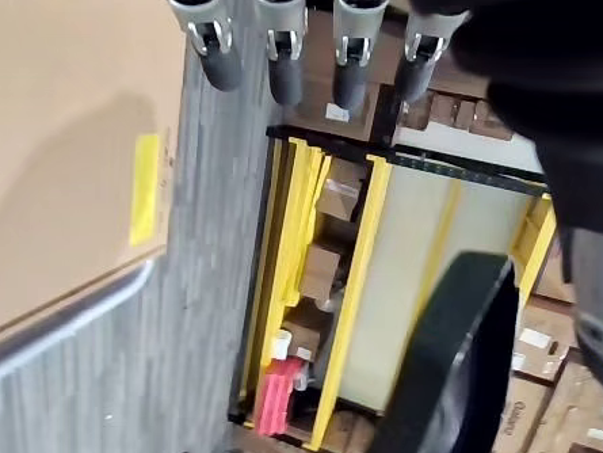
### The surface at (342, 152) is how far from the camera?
approx. 73.7in

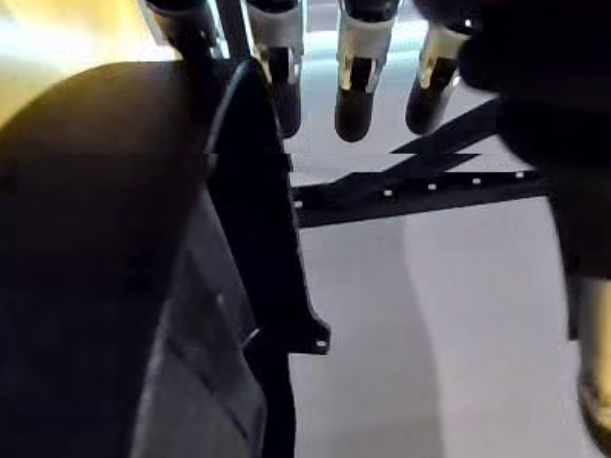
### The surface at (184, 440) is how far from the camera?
approx. 4.1in

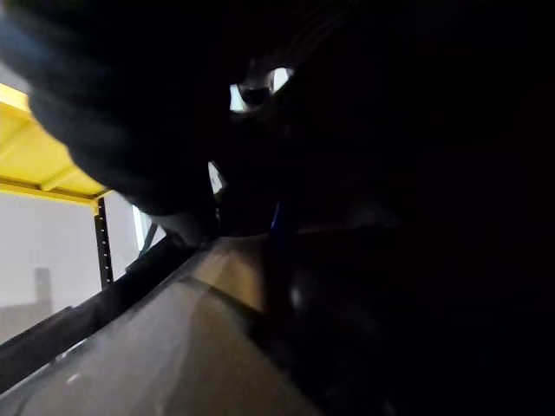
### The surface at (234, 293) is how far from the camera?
approx. 3.3in

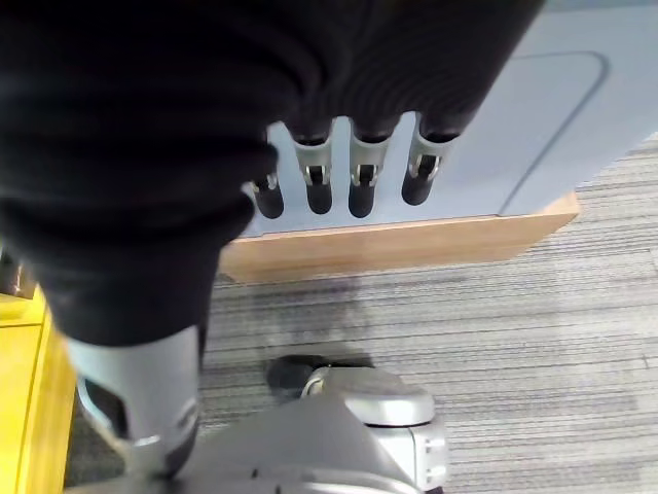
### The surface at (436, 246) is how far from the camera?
approx. 22.0in

